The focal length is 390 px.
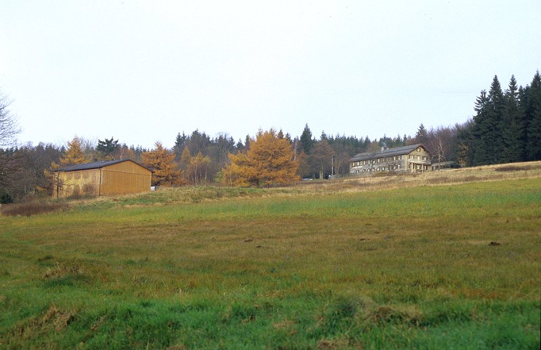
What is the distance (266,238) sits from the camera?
51.1 feet

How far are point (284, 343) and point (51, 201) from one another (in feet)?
174

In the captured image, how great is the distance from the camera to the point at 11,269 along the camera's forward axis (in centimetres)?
1100

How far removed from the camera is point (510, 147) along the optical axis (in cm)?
6906

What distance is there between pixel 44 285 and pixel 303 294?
237 inches

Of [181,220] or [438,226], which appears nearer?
[438,226]

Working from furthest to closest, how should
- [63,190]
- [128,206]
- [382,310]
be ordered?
[63,190] > [128,206] > [382,310]

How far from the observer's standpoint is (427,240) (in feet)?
40.7

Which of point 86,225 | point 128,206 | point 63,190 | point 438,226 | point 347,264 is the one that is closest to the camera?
point 347,264

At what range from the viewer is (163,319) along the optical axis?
5.83 meters

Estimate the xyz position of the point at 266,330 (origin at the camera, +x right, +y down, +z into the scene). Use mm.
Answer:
(-59, 2090, 5258)

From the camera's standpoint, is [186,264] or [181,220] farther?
[181,220]

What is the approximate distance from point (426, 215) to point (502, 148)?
205 feet

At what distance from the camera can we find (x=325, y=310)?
5449 millimetres

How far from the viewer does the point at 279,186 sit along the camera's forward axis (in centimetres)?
6531

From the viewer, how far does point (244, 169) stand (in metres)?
61.6

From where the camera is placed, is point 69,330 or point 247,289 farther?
point 247,289

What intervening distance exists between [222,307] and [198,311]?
38cm

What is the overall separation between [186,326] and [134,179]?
2166 inches

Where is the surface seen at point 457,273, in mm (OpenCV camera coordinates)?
(3549, 1880, 7410)

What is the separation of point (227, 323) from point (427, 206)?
18855 mm

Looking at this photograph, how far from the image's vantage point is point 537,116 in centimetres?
6450

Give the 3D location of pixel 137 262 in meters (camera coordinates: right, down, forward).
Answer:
(-3.88, 2.56, 11.41)
